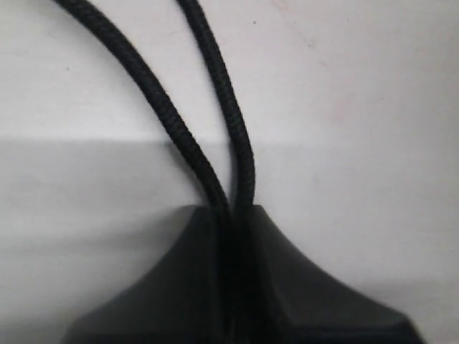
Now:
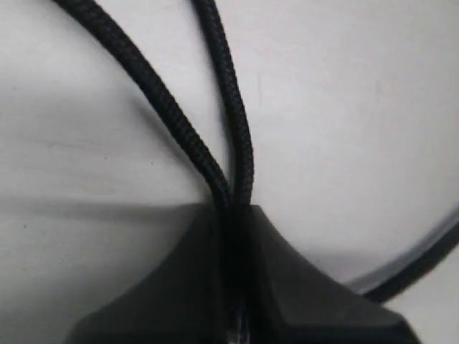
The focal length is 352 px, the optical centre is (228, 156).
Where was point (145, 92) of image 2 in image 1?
moved
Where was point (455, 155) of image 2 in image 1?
out of view
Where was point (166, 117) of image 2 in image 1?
moved
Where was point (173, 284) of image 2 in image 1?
on the gripper
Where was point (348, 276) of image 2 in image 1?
out of view
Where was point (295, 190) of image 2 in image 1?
out of view
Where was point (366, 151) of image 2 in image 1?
out of view
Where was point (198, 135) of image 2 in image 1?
moved
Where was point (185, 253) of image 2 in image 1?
on the gripper
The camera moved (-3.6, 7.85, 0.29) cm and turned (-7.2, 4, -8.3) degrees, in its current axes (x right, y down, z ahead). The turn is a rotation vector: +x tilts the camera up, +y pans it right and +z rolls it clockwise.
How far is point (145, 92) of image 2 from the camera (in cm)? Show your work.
Match in image 1: it moved, so can't triangulate
Estimated depth ≈ 10.5 cm
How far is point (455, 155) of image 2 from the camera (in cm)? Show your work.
Match in image 1: out of view, so can't triangulate
Estimated depth ≈ 15.3 cm
